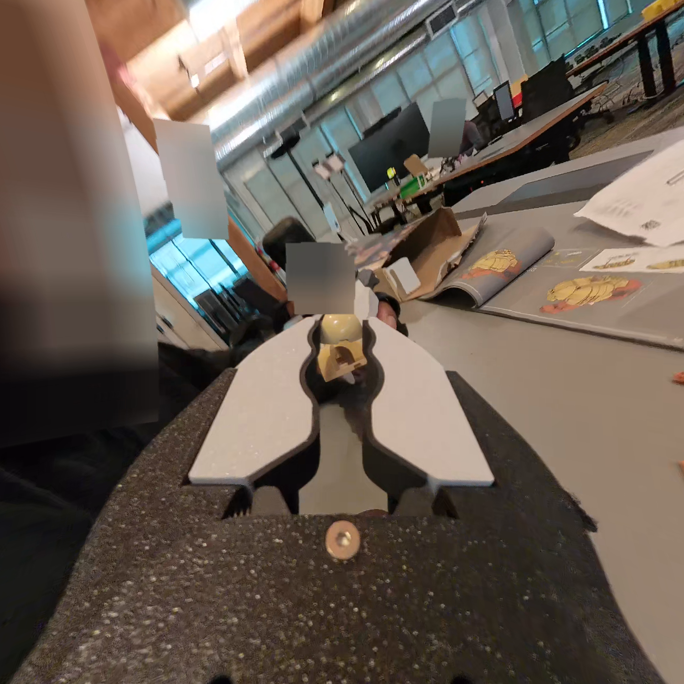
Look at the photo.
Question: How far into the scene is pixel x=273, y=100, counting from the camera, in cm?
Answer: ~426.4 cm

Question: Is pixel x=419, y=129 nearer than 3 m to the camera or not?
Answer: no

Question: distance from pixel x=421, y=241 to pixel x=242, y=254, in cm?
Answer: ~272.5 cm

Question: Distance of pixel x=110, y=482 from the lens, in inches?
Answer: ~9.0 in

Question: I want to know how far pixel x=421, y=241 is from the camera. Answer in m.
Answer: ~0.678 m

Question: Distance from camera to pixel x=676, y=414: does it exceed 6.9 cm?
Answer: yes

